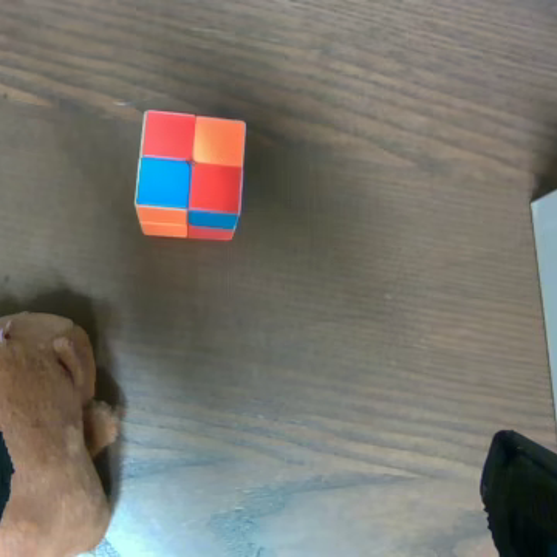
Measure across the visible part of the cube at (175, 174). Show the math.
True size ≈ 4.9 cm
Edge pixels: (138, 172), (241, 180)
Size in the image = √((241 − 138)² + (180 − 172)²) = 103 px
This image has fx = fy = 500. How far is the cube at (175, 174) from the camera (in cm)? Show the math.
Distance from the camera = focal length × true size / size in the image = 500 × 4.9 / 103 = 23.8 cm
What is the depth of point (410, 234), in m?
0.301
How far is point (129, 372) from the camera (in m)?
0.267
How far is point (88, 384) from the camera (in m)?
0.231
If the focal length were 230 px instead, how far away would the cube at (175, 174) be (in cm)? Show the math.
Distance from the camera = focal length × true size / size in the image = 230 × 4.9 / 103 = 10.9 cm
